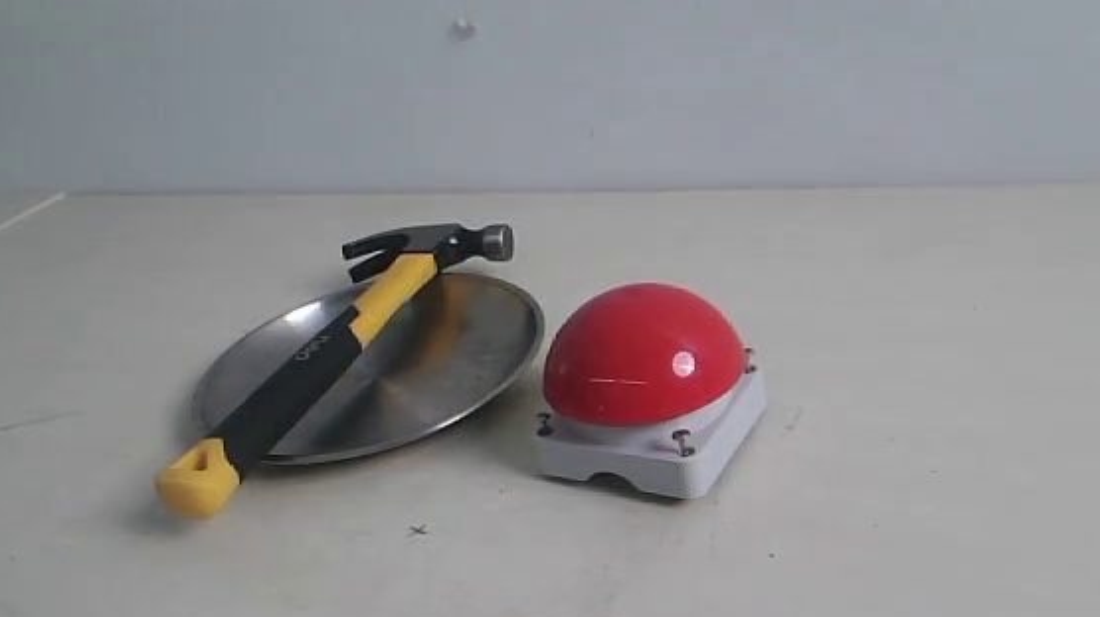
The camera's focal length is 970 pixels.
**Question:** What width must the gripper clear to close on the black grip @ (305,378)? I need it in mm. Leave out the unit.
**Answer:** 26

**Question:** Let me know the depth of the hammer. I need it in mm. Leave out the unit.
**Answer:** 450

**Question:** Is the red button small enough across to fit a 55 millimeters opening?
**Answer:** no

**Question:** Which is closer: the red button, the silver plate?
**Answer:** red button

